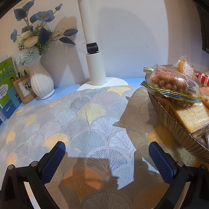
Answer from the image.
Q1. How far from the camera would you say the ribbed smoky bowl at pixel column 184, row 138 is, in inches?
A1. approx. 3.4 in

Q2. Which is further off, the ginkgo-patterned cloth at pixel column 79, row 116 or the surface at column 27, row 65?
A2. the surface at column 27, row 65

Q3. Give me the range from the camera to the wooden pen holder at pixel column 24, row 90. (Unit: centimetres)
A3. approx. 33.3 cm

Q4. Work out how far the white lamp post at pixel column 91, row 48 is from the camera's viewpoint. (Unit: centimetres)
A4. approx. 24.5 cm

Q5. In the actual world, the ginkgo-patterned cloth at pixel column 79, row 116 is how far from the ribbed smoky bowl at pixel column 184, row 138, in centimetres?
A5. approx. 19.6 cm

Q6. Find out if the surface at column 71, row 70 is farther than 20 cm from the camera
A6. yes

